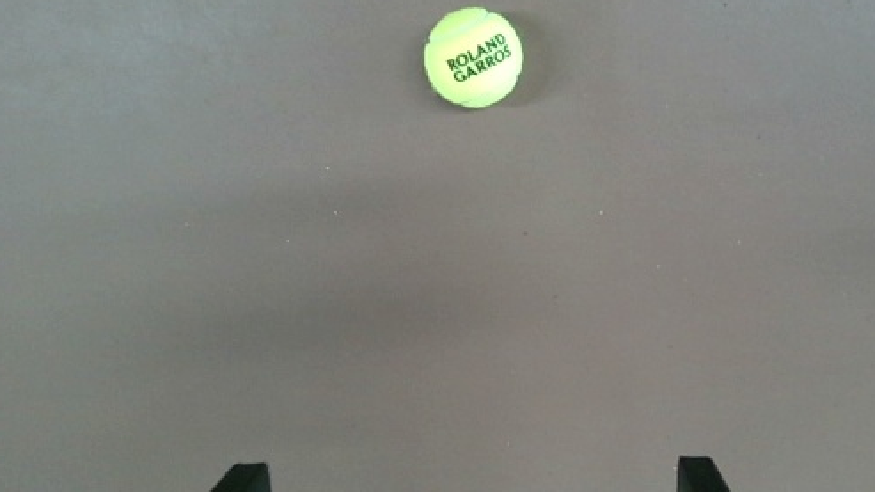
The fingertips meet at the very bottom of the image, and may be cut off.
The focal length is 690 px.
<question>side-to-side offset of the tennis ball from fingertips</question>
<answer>Left 0.8in.</answer>
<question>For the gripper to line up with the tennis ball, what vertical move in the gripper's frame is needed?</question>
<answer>Up 5.6in.</answer>
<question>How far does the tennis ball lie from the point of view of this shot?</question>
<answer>17.9in.</answer>
